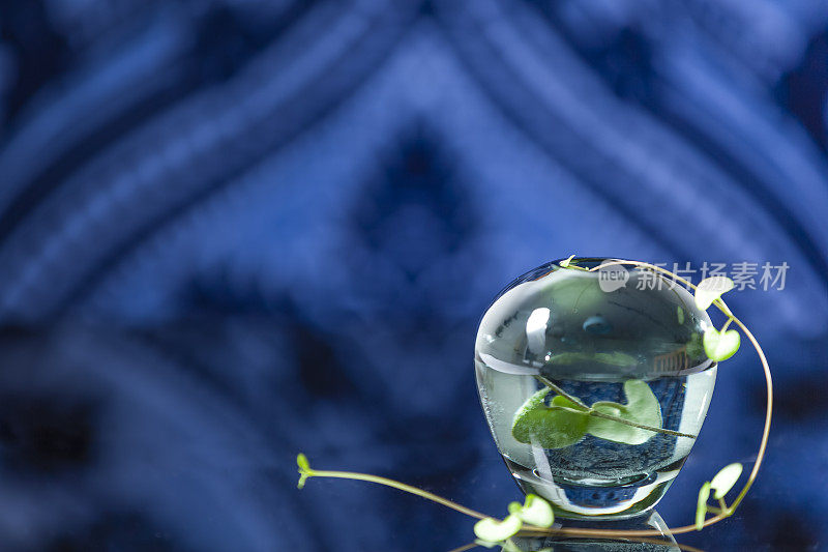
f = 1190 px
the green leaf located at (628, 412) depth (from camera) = 45.0 cm
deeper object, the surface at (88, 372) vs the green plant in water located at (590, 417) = the surface at (88, 372)
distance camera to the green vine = 44.9 cm
